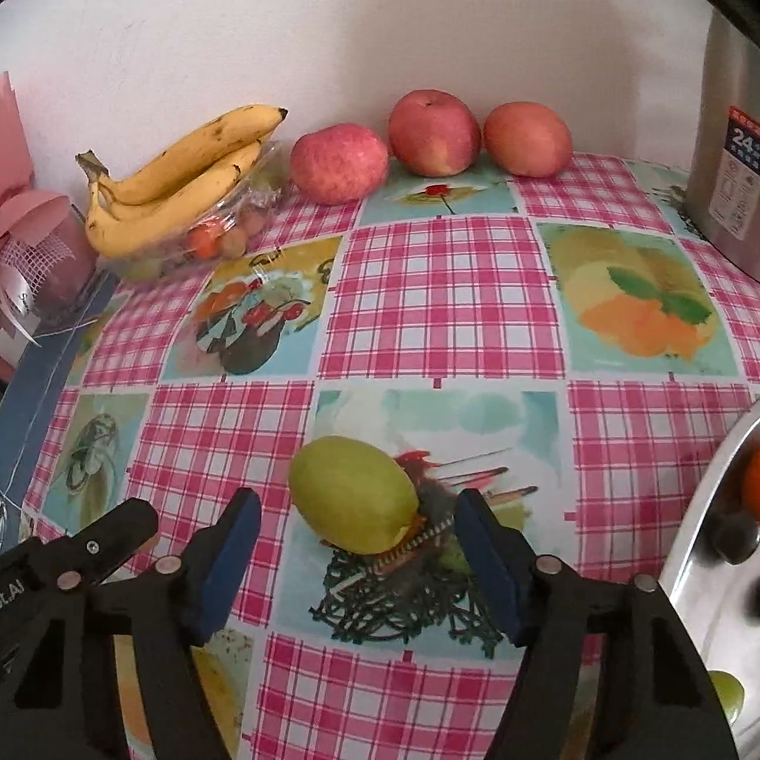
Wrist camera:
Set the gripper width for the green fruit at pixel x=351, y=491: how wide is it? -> 4.9 cm
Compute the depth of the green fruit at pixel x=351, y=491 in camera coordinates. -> 11.7 cm
